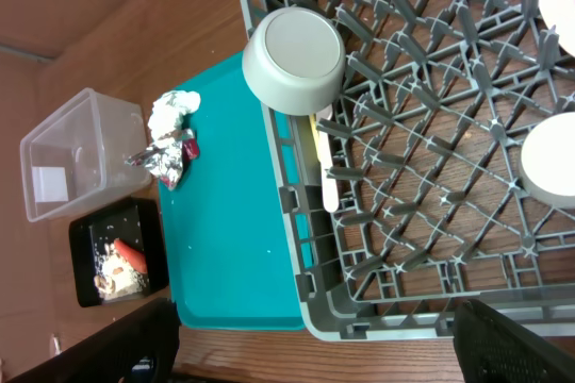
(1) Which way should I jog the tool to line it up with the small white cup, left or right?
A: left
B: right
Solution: B
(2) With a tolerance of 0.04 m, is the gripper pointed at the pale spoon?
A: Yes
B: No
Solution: B
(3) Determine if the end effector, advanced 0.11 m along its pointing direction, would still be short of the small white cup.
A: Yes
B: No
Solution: A
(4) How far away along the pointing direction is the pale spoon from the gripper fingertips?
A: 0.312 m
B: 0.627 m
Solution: A
